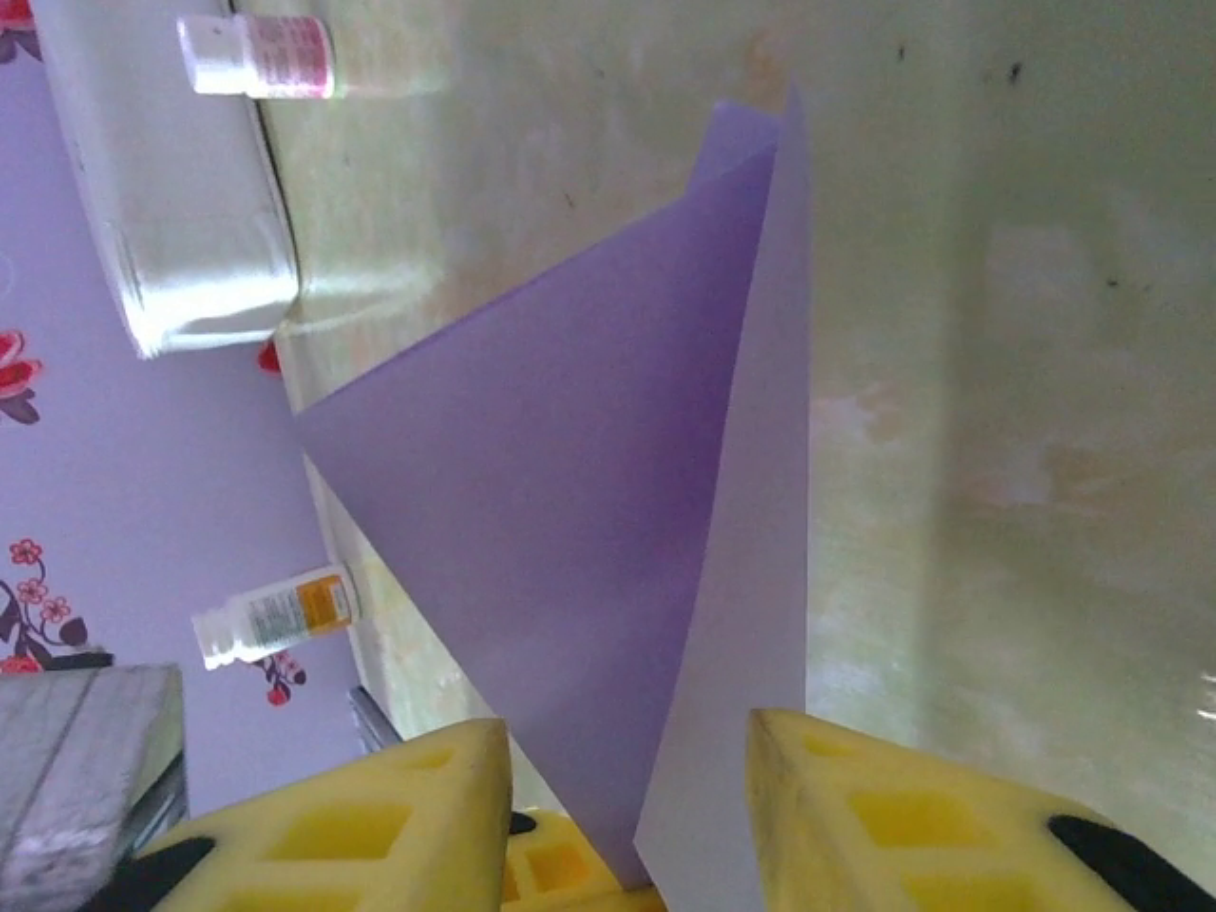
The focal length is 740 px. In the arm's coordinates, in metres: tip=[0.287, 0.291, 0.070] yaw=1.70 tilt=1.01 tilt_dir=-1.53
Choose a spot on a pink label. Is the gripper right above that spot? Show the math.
Pink label: pixel (293, 57)
Where the gripper would land: (917, 608)
Error right in the image ≈ -0.277 m
Error up in the image ≈ 0.117 m
Image right, in the arm's axes = (cos(yaw), sin(yaw)) = (cos(1.70), sin(1.70)) = (-0.129, 0.992)
Image up, in the arm's axes = (-sin(yaw), cos(yaw)) = (-0.992, -0.129)
Move = error right × image right + error up × image up = -0.277 × (-0.129, 0.992) + 0.117 × (-0.992, -0.129) = (-0.080, -0.290) m
New position = tip + move = (0.287, 0.291) + (-0.080, -0.290) = (0.207, 0.001) m
Distance to move = √((-0.080)² + (-0.290)²) = 0.301 m
Lined up (within 0.02 m)? 0.301 ≥ 0.02, so no
